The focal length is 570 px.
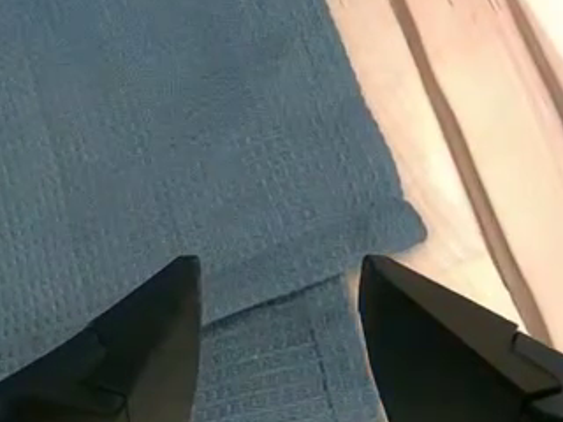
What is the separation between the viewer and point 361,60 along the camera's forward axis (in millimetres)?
183

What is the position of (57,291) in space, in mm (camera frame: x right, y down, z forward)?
(-71, 25, 174)

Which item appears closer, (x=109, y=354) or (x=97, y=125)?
(x=109, y=354)

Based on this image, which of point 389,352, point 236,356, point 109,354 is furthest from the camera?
point 236,356

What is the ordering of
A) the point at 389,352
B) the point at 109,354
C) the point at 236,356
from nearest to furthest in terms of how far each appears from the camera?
the point at 109,354, the point at 389,352, the point at 236,356

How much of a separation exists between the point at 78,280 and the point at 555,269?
0.453 feet

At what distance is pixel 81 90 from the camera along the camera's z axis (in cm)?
18.8

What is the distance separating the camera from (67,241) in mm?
177

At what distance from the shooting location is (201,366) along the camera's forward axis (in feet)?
0.54

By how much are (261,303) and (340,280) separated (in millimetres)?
24

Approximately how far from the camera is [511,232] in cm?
16.7

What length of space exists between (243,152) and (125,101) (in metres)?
0.04

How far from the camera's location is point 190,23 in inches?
7.50

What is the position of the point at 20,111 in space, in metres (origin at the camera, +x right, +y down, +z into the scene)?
(-0.091, -0.035, 0.188)

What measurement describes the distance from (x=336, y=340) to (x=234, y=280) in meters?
0.03

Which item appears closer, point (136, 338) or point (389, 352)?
point (136, 338)

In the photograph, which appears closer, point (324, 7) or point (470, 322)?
point (470, 322)

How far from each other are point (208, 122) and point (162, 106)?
17 mm

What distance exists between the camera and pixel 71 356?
0.07m

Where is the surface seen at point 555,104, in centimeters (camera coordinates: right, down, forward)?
(7.9, -3.1, 17.5)

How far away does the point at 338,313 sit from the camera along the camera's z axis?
16.6 centimetres

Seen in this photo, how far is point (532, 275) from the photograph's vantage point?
165mm

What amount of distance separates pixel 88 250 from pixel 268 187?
0.06 metres
